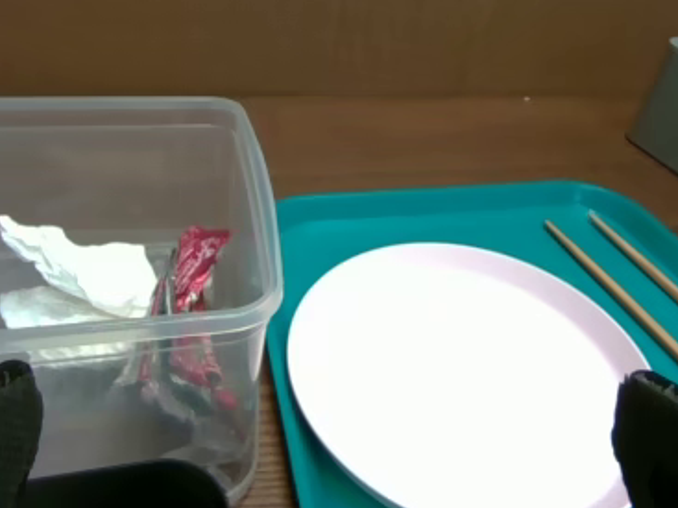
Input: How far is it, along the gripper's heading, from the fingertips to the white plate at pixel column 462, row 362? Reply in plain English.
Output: Depth-wise, along the approach, the white plate at pixel column 462, row 362 lies in front of the fingers by 17 cm.
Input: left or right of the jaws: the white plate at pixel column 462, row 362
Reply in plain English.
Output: Compared with the jaws, the white plate at pixel column 462, row 362 is off to the right.
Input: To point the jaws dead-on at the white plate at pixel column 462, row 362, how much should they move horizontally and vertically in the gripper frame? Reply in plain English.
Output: The alignment correction needed for the white plate at pixel column 462, row 362 in the gripper's own frame is 7 cm to the right and 15 cm down.
